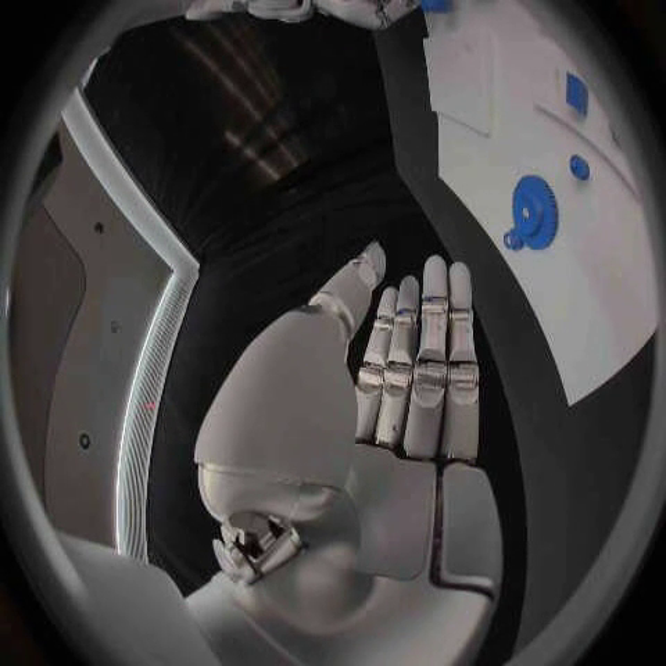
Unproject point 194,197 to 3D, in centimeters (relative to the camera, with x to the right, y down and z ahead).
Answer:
(-108.9, -84.3, 107.7)

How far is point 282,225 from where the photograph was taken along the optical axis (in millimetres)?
1360

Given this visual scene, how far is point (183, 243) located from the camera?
4.475ft

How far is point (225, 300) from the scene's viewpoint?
128.3 cm

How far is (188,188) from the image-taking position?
0.99 m

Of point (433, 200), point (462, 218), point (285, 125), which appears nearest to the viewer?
point (462, 218)

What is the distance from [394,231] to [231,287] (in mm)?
1214

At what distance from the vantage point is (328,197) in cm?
130.2

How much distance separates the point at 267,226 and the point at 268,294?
23.75 inches

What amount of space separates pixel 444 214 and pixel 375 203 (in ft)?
3.14

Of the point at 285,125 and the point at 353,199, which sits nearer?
the point at 285,125

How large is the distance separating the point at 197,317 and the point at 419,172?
1.70 metres

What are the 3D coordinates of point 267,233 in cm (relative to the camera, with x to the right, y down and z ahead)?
(-55.3, -64.6, 139.2)

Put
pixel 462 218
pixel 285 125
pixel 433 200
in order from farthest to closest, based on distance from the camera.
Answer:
pixel 285 125 → pixel 433 200 → pixel 462 218

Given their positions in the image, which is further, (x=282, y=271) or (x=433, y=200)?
(x=282, y=271)

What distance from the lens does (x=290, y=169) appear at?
1120 mm

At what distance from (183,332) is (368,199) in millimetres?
1753

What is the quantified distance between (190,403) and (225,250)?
112.0 cm

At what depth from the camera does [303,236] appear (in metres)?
1.24

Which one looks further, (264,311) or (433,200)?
(264,311)

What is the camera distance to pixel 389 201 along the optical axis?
1.12 m

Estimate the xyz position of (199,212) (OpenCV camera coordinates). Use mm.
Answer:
(-1113, -787, 1183)

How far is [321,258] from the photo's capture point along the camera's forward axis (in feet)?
3.66
